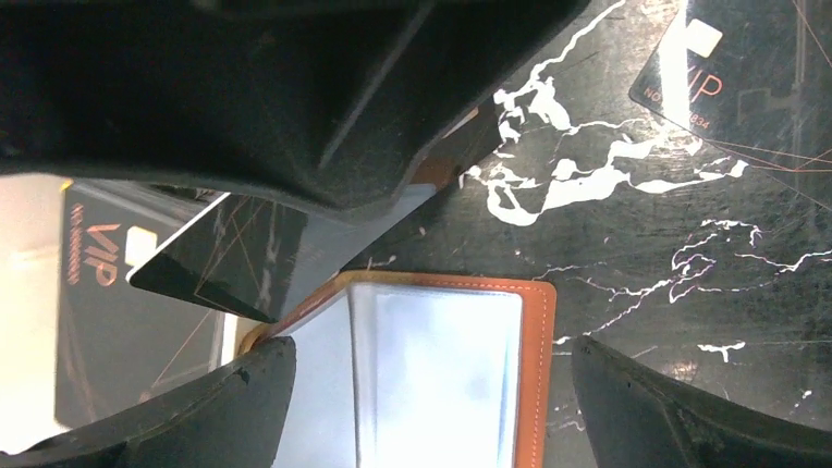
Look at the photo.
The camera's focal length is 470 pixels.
Question: Estimate the left/right move needed to align the gripper with the thin credit card at 772,75. Answer in centimeters. Format: JSON Use signs: + is right.
Answer: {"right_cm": 11.2}

Question: The gripper tips — how far from the card holder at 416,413 (centimeters)? Format: JSON
Answer: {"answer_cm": 8.7}

Question: If we only count the gripper's forward direction, how far is the thin credit card at 772,75 from the fingertips (centimeters)? Format: JSON
Answer: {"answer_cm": 6.3}

